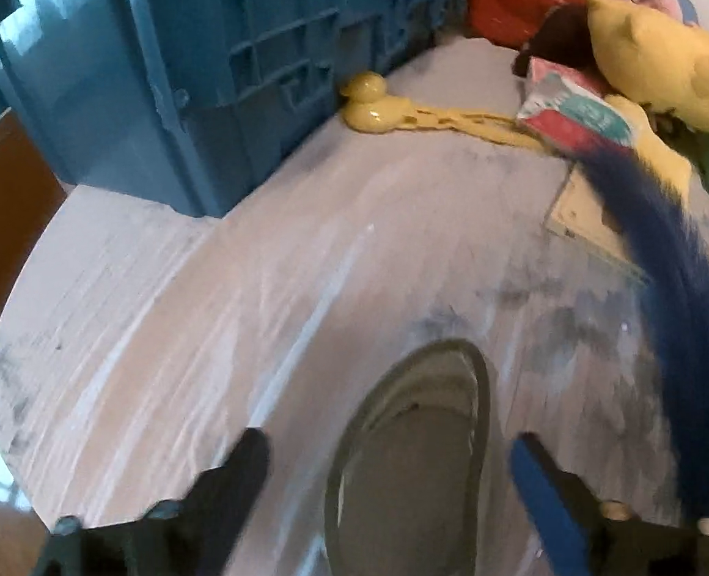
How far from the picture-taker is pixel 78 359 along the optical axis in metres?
0.20

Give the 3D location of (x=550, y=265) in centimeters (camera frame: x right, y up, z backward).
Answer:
(12.3, 1.7, -21.5)

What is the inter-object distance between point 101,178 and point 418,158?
0.29 m

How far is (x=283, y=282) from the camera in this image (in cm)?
21.7

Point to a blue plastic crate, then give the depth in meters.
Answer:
[266, 32], 0.145 meters

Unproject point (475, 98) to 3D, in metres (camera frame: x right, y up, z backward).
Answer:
(0.127, 0.214, -0.363)

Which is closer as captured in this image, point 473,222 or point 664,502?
point 664,502

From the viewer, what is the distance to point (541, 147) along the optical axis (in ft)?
0.96

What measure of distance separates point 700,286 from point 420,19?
1.085 feet

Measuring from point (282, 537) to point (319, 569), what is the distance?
2.2cm

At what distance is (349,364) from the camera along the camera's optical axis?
0.18 meters

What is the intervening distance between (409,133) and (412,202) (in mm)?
98

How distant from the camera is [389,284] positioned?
0.21 m

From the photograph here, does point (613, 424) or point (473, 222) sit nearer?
point (613, 424)

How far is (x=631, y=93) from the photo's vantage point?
261 mm

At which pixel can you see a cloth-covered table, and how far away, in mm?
(241,313), 206 mm

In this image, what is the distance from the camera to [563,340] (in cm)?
18.3

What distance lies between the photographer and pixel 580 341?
0.18 m
